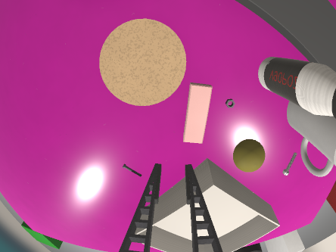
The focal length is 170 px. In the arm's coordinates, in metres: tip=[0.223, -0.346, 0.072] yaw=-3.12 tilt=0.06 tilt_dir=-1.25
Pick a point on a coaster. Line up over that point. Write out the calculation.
Coaster: pixel (142, 62)
Going straight down, the gripper lands at: (174, 132)
Offset right in the picture ≈ -0.036 m
Offset up in the picture ≈ 0.086 m
Picture right, in the arm's axes = (cos(yaw), sin(yaw)) = (cos(-3.12), sin(-3.12)) = (-1.000, -0.022)
Picture up, in the arm's axes = (-sin(yaw), cos(yaw)) = (0.022, -1.000)
Move = offset right · picture right + offset up · picture up = -0.036 · (-1.000, -0.022) + 0.086 · (0.022, -1.000) = (0.038, -0.085) m
Target = tip + move = (0.223, -0.346) + (0.038, -0.085) = (0.261, -0.431) m
Distance to move = √(0.038² + (-0.085)²) = 0.093 m
Lined up before moving (within 0.02 m)? 0.093 ≥ 0.02, so no
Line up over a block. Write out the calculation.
Block: pixel (197, 112)
Going straight down, the gripper lands at: (174, 132)
Offset right in the picture ≈ 0.025 m
Offset up in the picture ≈ 0.031 m
Picture right, in the arm's axes = (cos(yaw), sin(yaw)) = (cos(-3.12), sin(-3.12)) = (-1.000, -0.022)
Picture up, in the arm's axes = (-sin(yaw), cos(yaw)) = (0.022, -1.000)
Move = offset right · picture right + offset up · picture up = 0.025 · (-1.000, -0.022) + 0.031 · (0.022, -1.000) = (-0.024, -0.032) m
Target = tip + move = (0.223, -0.346) + (-0.024, -0.032) = (0.199, -0.378) m
Distance to move = √((-0.024)² + (-0.032)²) = 0.040 m
Lined up before moving (within 0.02 m)? 0.040 ≥ 0.02, so no
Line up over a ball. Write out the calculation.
Ball: pixel (249, 155)
Going straight down, the gripper lands at: (174, 132)
Offset right in the picture ≈ 0.087 m
Offset up in the picture ≈ -0.011 m
Picture right, in the arm's axes = (cos(yaw), sin(yaw)) = (cos(-3.12), sin(-3.12)) = (-1.000, -0.022)
Picture up, in the arm's axes = (-sin(yaw), cos(yaw)) = (0.022, -1.000)
Move = offset right · picture right + offset up · picture up = 0.087 · (-1.000, -0.022) + (-0.011) · (0.022, -1.000) = (-0.087, 0.009) m
Target = tip + move = (0.223, -0.346) + (-0.087, 0.009) = (0.136, -0.337) m
Distance to move = √((-0.087)² + 0.009²) = 0.087 m
Lined up before moving (within 0.02 m)? 0.087 ≥ 0.02, so no
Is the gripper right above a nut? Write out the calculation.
Nut: pixel (232, 104)
Going straight down, the gripper lands at: (174, 132)
Offset right in the picture ≈ 0.068 m
Offset up in the picture ≈ 0.040 m
Picture right, in the arm's axes = (cos(yaw), sin(yaw)) = (cos(-3.12), sin(-3.12)) = (-1.000, -0.022)
Picture up, in the arm's axes = (-sin(yaw), cos(yaw)) = (0.022, -1.000)
Move = offset right · picture right + offset up · picture up = 0.068 · (-1.000, -0.022) + 0.040 · (0.022, -1.000) = (-0.067, -0.041) m
Target = tip + move = (0.223, -0.346) + (-0.067, -0.041) = (0.156, -0.387) m
Distance to move = √((-0.067)² + (-0.041)²) = 0.079 m
Lined up (within 0.02 m)? 0.079 ≥ 0.02, so no
